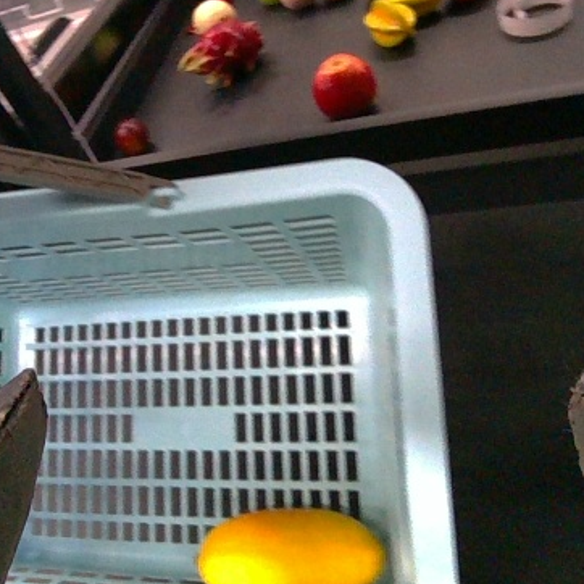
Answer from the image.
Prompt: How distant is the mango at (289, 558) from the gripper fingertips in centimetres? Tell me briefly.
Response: approx 34.0 cm

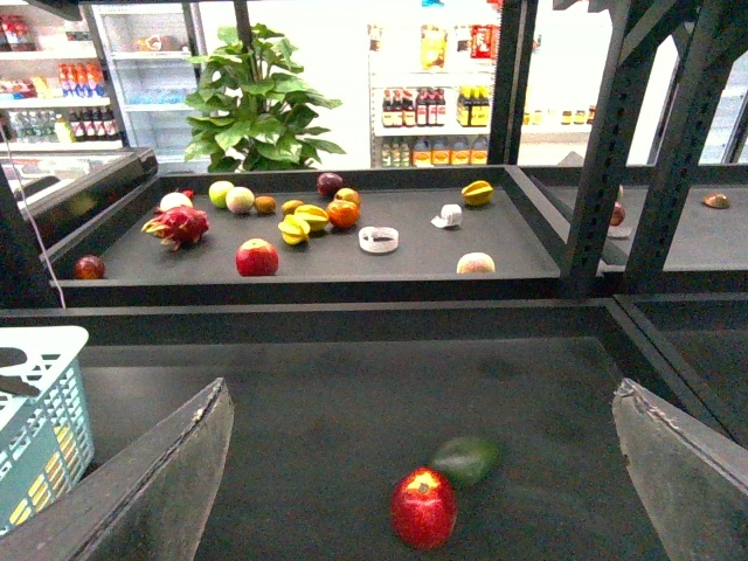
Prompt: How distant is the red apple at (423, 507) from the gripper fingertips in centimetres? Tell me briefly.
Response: approx 44.8 cm

